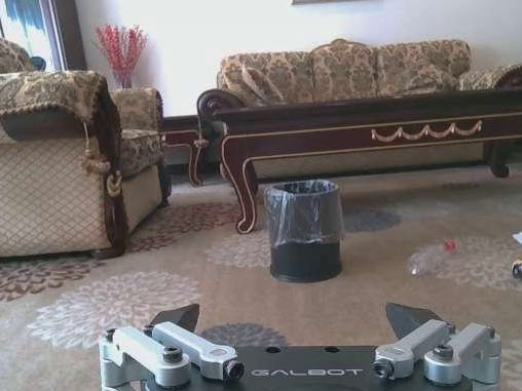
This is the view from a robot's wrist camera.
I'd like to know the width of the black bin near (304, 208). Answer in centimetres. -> Just about 21.3 centimetres.
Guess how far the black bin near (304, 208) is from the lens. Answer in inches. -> The black bin near (304, 208) sits about 43.9 inches away.
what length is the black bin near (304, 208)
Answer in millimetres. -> About 311 millimetres, I think.
